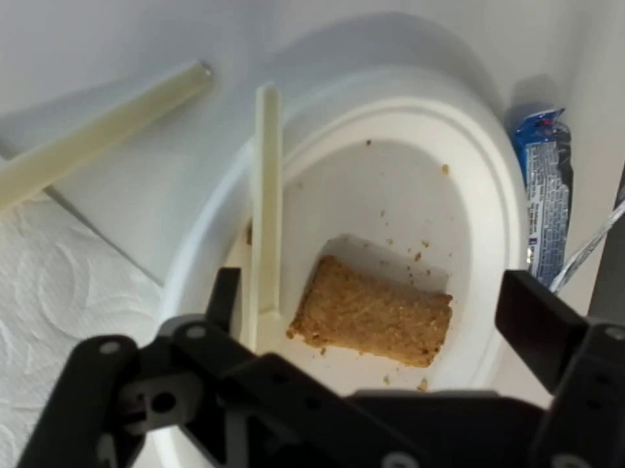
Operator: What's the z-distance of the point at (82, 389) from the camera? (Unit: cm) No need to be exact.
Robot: Depth: 9 cm.
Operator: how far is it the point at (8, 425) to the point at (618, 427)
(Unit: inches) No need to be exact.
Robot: Around 6 in, point to point.
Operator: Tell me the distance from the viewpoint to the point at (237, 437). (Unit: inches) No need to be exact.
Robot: About 4 in from the camera.
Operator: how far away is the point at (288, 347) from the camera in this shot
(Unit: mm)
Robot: Looks like 208 mm.
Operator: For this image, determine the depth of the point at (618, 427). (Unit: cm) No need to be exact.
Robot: Roughly 8 cm.
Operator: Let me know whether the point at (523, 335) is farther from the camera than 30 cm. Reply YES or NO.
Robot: NO
